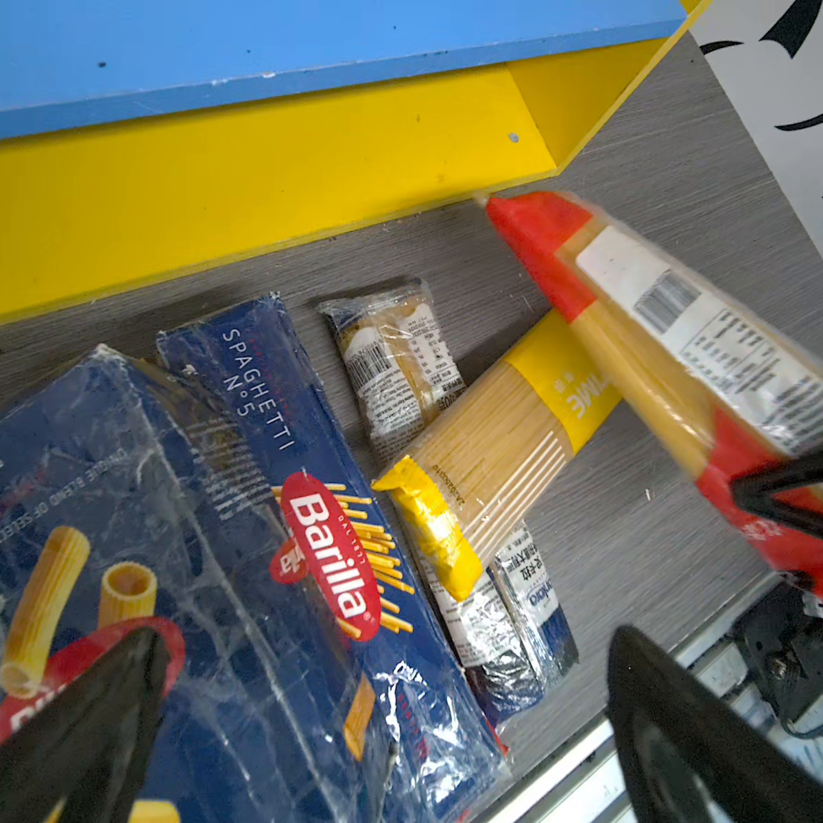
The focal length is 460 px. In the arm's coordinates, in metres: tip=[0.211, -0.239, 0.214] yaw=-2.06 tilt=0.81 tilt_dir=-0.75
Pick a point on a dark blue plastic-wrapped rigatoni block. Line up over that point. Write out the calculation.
Dark blue plastic-wrapped rigatoni block: pixel (45, 543)
Where the gripper would land: (313, 608)
Gap right in the image ≈ -0.099 m
Gap up in the image ≈ 0.023 m
Image right, in the arm's axes = (cos(yaw), sin(yaw)) = (cos(-2.06), sin(-2.06)) = (-0.470, -0.883)
Image up, in the arm's axes = (-sin(yaw), cos(yaw)) = (0.883, -0.470)
Move = gap right × image right + gap up × image up = -0.099 × (-0.470, -0.883) + 0.023 × (0.883, -0.470) = (0.067, 0.077) m
Target = tip + move = (0.211, -0.239) + (0.067, 0.077) = (0.278, -0.162) m
Distance to move = √(0.067² + 0.077²) = 0.102 m
Lined up to begin with (within 0.02 m)? 0.102 ≥ 0.02, so no
